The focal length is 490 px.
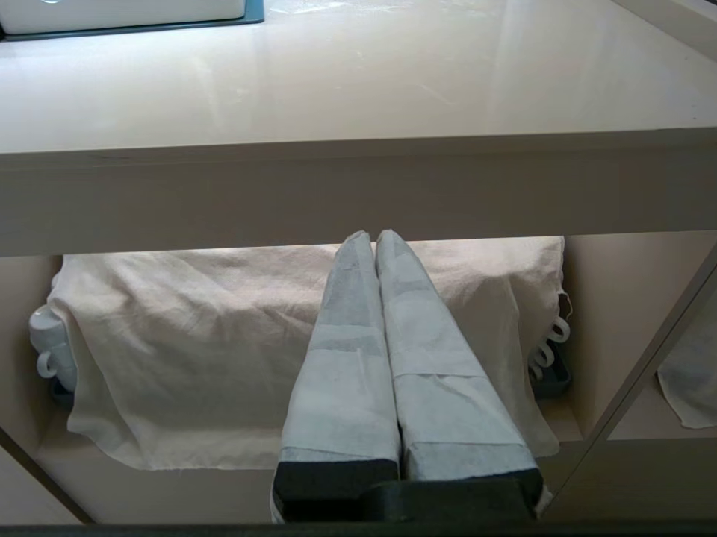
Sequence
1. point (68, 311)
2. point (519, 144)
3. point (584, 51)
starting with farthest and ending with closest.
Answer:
1. point (68, 311)
2. point (584, 51)
3. point (519, 144)

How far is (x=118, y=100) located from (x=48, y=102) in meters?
0.061

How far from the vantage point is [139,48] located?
1.651ft

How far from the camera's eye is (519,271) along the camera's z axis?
25.71 inches

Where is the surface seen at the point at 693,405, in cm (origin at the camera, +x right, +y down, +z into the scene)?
(49.8, 20.5, 74.5)

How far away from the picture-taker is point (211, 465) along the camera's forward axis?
2.235ft

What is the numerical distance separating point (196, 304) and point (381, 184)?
1.271 ft

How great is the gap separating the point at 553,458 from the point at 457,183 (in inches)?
21.49

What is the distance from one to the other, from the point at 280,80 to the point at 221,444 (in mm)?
510

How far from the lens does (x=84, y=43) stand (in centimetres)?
51.9

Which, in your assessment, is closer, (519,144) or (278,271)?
(519,144)

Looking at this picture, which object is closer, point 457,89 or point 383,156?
point 383,156

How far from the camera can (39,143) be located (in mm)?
348

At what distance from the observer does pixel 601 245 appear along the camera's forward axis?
2.118 feet

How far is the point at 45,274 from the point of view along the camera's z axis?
0.703m

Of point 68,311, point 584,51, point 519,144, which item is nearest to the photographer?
point 519,144

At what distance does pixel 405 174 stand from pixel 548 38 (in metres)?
0.268

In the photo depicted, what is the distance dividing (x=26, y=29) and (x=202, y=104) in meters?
0.307

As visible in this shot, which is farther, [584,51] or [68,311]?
[68,311]

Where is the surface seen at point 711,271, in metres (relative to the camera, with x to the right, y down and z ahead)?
(0.339, 0.003, 0.483)

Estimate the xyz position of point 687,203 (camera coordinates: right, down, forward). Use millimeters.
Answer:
(273, -54, 418)

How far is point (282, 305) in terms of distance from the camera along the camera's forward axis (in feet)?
2.165

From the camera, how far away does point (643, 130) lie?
1.187 ft
